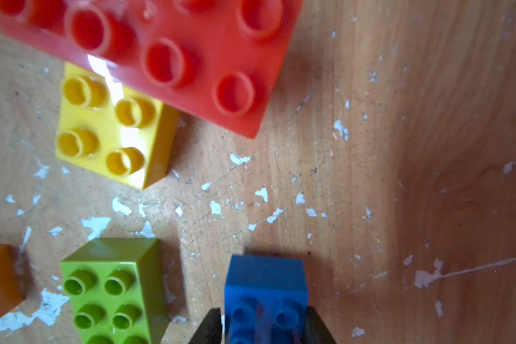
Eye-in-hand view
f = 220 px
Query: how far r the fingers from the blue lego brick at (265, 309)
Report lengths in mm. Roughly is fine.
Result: 14 mm.
